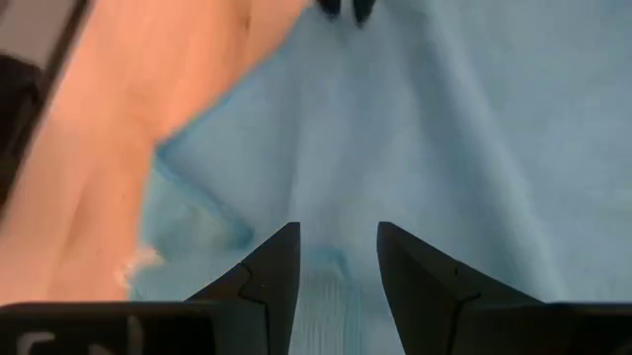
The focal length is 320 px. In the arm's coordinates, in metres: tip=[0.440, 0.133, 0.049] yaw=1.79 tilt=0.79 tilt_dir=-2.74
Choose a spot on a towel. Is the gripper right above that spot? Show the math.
Towel: pixel (325, 281)
Going straight down, the gripper lands at: (356, 262)
Offset right in the image ~ -0.016 m
Offset up in the image ~ -0.010 m
Image right, in the arm's axes = (cos(yaw), sin(yaw)) = (cos(1.79), sin(1.79)) = (-0.217, 0.976)
Image up, in the arm's axes = (-sin(yaw), cos(yaw)) = (-0.976, -0.217)
Move = offset right * image right + offset up * image up = -0.016 * (-0.217, 0.976) + (-0.010) * (-0.976, -0.217) = (0.013, -0.013) m
New position = tip + move = (0.440, 0.133) + (0.013, -0.013) = (0.453, 0.120) m
Distance to move = sqrt(0.013**2 + (-0.013)**2) = 0.018 m
Lined up (within 0.02 m)? 0.018 < 0.02, so yes
